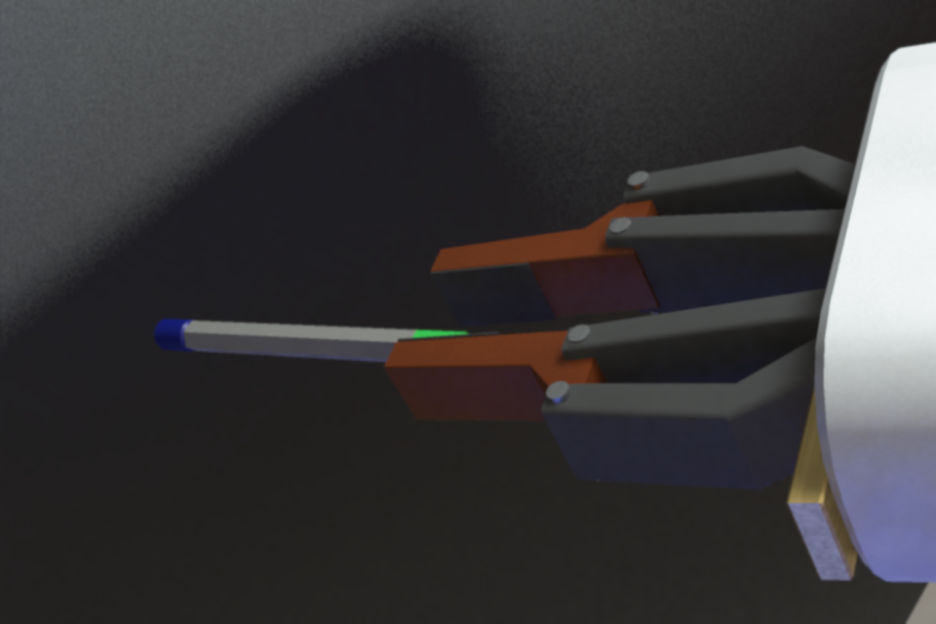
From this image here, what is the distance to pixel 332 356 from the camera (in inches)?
13.45

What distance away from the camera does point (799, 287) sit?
297 mm

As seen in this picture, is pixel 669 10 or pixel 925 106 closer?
pixel 925 106

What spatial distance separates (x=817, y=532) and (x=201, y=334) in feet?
0.569

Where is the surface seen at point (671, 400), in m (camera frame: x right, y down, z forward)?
(0.037, 0.016, 0.269)

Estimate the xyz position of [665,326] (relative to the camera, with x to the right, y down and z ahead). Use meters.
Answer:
(0.037, 0.003, 0.283)

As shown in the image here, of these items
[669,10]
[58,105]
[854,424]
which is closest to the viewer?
[854,424]

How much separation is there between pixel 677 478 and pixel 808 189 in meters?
0.067

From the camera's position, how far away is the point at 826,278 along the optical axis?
0.958ft

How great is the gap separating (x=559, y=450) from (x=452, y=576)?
0.237ft

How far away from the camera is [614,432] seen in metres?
0.277

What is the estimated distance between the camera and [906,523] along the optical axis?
24.0cm

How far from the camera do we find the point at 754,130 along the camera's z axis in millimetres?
599

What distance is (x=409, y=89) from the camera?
0.439 meters

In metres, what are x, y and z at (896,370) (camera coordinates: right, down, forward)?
(0.066, 0.009, 0.231)

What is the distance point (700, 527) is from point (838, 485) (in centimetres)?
60.6

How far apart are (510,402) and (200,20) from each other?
0.132 metres

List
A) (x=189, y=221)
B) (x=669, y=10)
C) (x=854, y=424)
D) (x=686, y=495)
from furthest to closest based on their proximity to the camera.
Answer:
1. (x=686, y=495)
2. (x=669, y=10)
3. (x=189, y=221)
4. (x=854, y=424)

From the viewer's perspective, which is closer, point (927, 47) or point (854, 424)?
point (854, 424)

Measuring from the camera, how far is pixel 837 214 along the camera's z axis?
28.6 cm

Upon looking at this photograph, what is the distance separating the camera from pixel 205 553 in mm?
511

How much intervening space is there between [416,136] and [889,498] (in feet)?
0.809

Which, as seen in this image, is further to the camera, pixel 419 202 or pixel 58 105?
pixel 419 202
